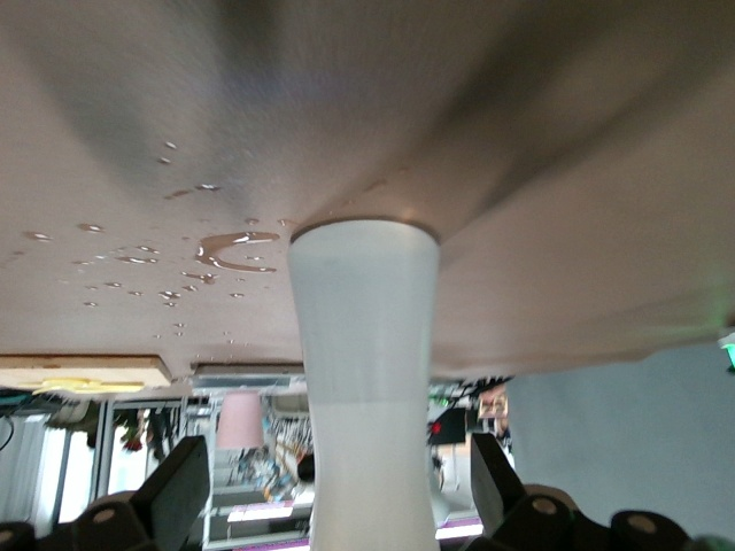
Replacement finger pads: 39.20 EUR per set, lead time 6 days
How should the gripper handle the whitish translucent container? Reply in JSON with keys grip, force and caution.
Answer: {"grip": "close both fingers evenly around the sides", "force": "gentle", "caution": "surface may be wet, so check for slip before lifting"}
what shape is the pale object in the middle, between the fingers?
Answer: It's a rounded column that narrows slightly at the waist.
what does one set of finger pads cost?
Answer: 39.20 EUR per set
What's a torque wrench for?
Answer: It tightens a bolt or nut to a set torque so it isn't left too loose or overtightened.
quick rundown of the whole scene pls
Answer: The view is upside down, with a shiny tabletop filling the upper part of the frame and a frosted whitish container standing on it between two dark gripper fingers. There are drops of clear liquid on the surface, plus a wooden board with something yellow on it off to the left. Behind is a cluttered room with shelving, a pink object and bright windows.
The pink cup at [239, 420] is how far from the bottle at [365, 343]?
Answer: 57.7 cm.
